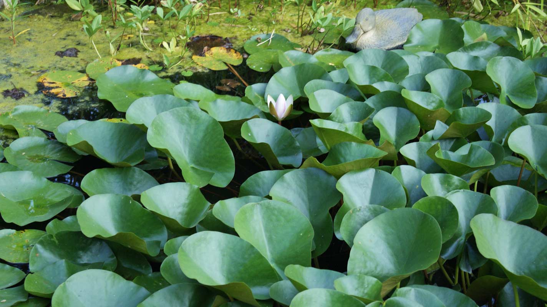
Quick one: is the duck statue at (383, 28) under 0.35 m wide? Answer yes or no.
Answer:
yes
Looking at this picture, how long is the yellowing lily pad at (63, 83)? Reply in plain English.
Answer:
That's around 0.19 m.
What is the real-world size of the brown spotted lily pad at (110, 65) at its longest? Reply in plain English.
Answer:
Best guess, 0.24 m.
